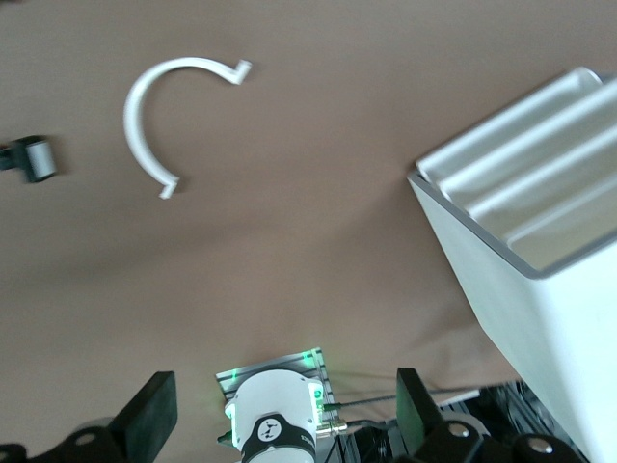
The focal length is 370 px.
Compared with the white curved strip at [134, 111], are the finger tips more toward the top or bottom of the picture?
bottom
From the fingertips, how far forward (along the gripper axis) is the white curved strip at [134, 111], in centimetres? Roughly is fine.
29 centimetres
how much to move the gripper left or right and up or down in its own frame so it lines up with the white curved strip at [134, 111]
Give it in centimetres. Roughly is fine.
left 20 centimetres; up 18 centimetres
